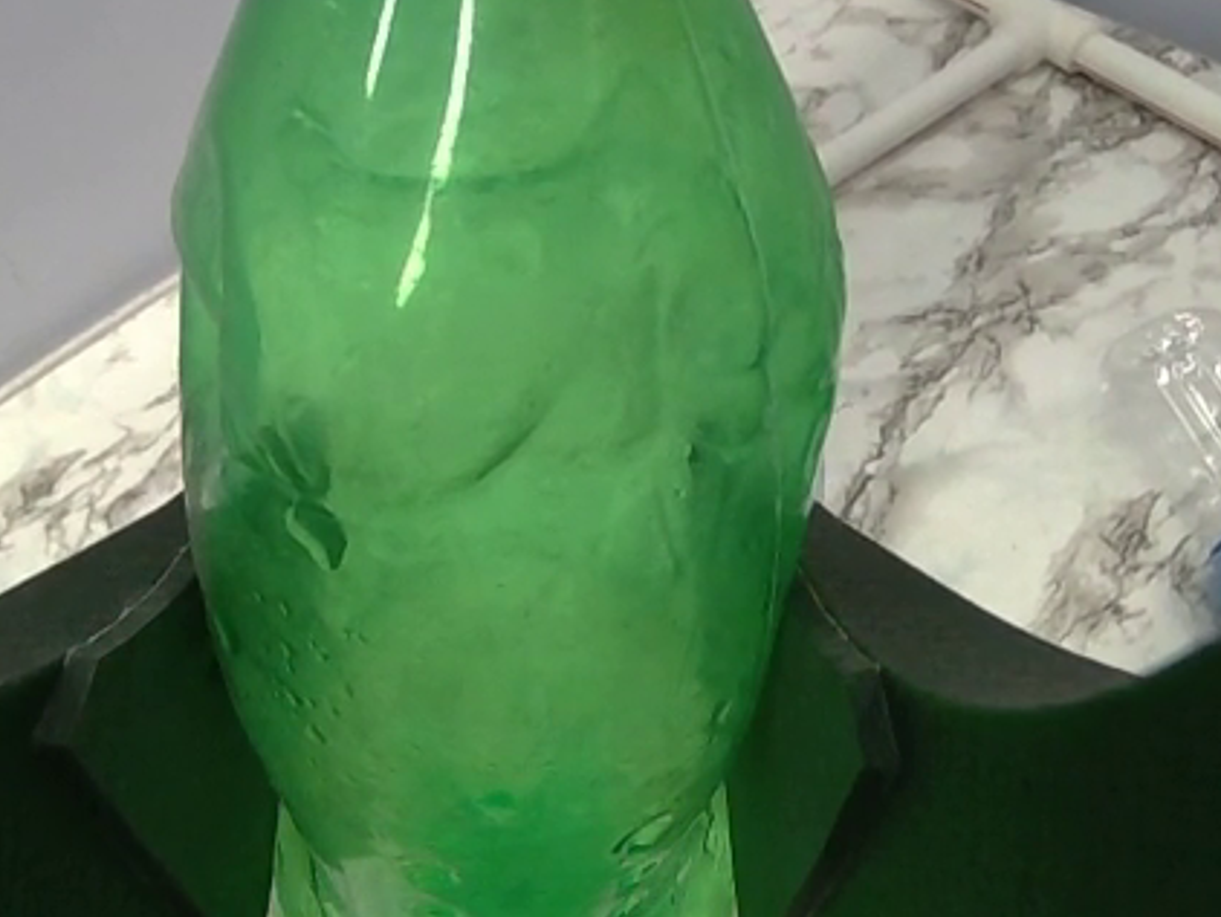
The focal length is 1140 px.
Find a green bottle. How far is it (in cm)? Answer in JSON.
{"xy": [499, 319], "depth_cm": 7.2}
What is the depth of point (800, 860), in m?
0.087
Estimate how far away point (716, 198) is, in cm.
7.6
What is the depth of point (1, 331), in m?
0.677
